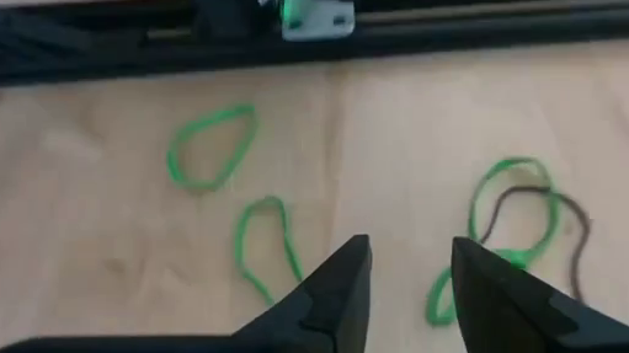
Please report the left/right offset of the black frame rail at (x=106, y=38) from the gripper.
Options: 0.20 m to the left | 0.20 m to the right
0.20 m to the left

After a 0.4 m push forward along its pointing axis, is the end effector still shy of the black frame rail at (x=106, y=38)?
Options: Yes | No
No

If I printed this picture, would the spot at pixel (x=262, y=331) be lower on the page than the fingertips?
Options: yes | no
yes

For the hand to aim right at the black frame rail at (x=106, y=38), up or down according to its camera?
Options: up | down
up

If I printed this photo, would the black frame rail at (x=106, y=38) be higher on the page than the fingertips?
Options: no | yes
yes

